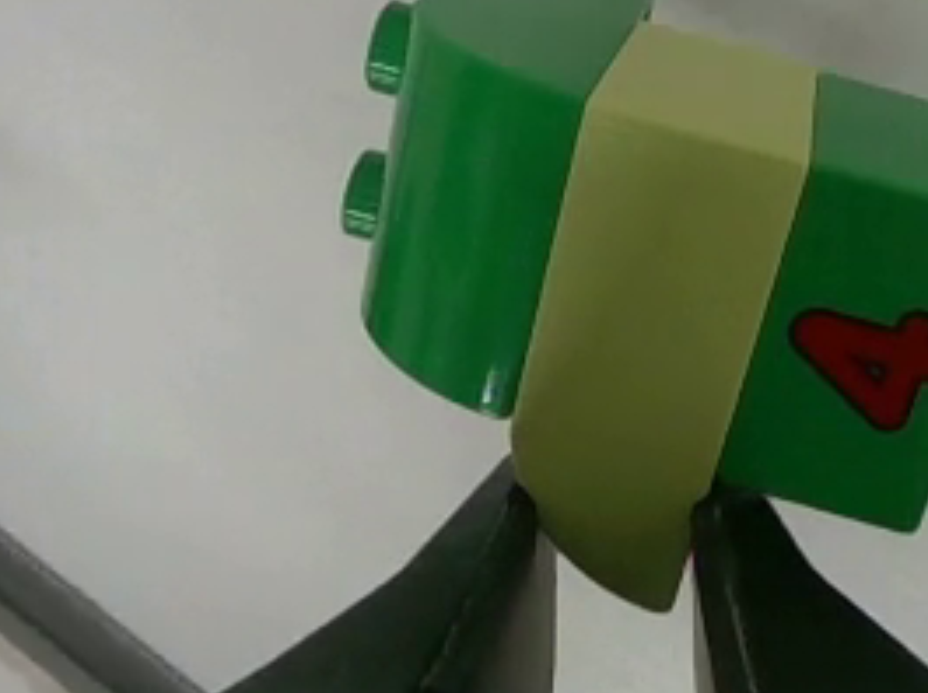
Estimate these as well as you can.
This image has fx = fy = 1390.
Operator: Which of the pale yellow-green lego near 688,169 or the green block near 915,222 would a right-to-left scan of the image pass over second?
Robot: the pale yellow-green lego
Operator: Which edge should a side-to-side scan start from, left or right, if the pale yellow-green lego near 688,169 is meant to come after the green block near 915,222?
Robot: right
